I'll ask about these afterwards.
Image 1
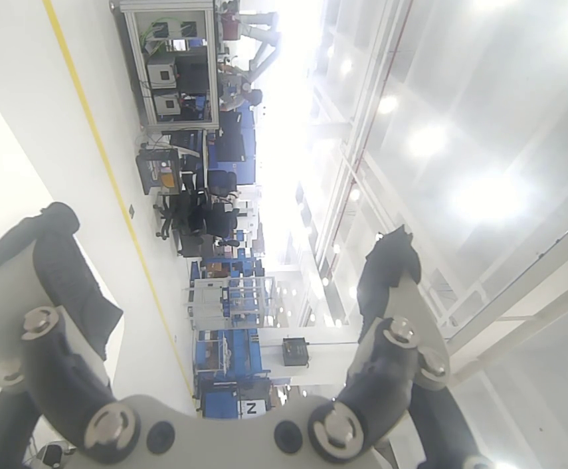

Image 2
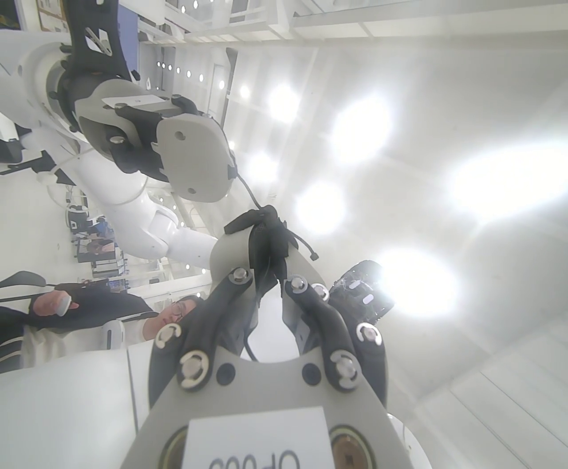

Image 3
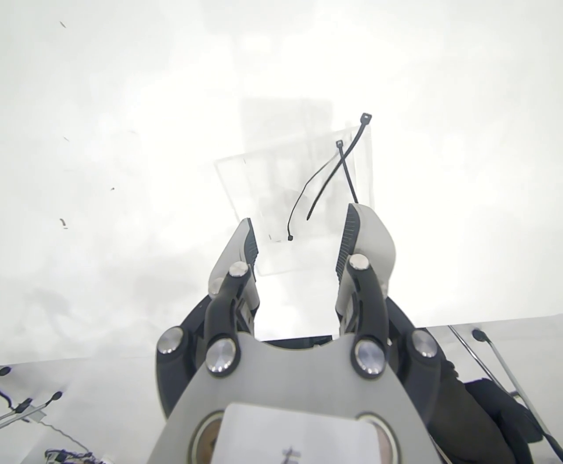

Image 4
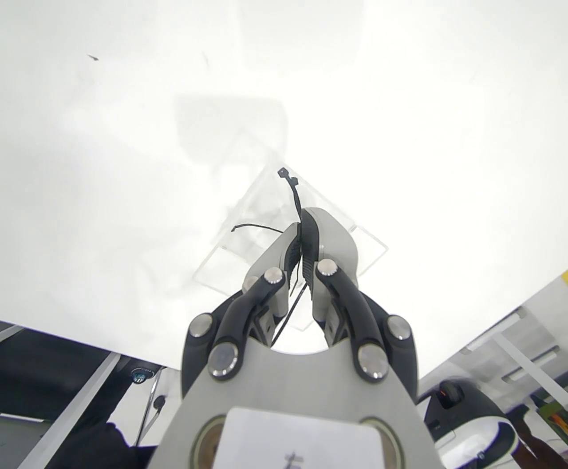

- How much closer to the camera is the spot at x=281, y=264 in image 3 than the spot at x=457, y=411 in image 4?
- 1.15 m
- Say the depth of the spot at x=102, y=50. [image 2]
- 0.15 m
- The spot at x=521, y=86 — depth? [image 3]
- 0.13 m
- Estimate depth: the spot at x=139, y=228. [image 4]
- 0.15 m
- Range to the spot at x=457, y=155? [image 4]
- 0.15 m
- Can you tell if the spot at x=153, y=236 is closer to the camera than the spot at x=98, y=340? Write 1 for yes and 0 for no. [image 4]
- 1
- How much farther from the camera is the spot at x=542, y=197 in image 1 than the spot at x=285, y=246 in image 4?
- 3.09 m
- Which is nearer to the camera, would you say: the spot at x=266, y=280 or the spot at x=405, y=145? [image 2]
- the spot at x=266, y=280
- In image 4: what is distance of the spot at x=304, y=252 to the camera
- 0.12 m
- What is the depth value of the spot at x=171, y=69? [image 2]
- 6.80 m
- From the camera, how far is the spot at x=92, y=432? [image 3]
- 2.33 m
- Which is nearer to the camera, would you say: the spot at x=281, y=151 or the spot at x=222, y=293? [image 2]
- the spot at x=222, y=293
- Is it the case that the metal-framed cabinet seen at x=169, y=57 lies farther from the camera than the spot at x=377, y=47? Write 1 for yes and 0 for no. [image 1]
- 0
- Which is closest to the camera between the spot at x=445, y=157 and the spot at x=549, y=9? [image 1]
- the spot at x=549, y=9
